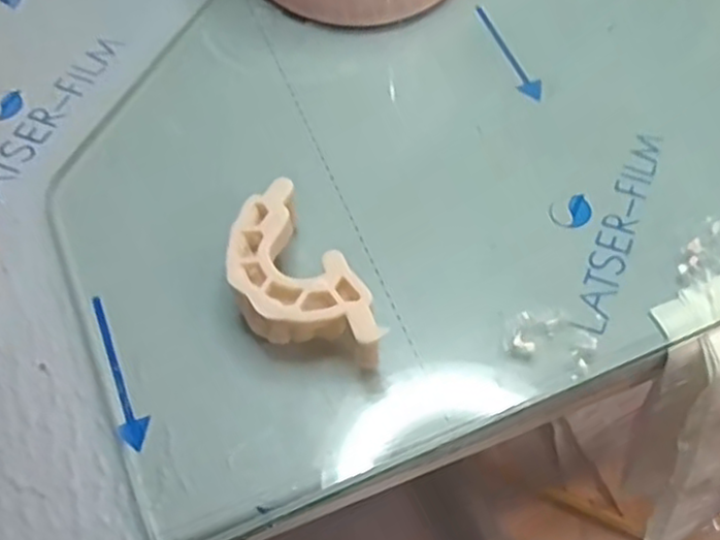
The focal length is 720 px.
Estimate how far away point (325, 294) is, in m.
0.182
